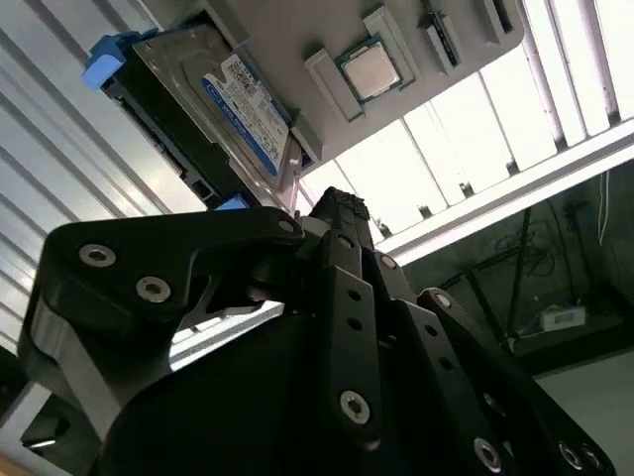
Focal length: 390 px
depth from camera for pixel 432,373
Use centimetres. 7.8 centimetres
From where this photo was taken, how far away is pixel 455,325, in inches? 4.3 inches
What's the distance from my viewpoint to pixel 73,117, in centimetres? 31.5 centimetres
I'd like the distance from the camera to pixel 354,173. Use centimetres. 33.6 centimetres
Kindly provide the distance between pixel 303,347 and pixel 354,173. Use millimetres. 268 millimetres
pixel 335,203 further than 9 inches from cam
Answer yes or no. no
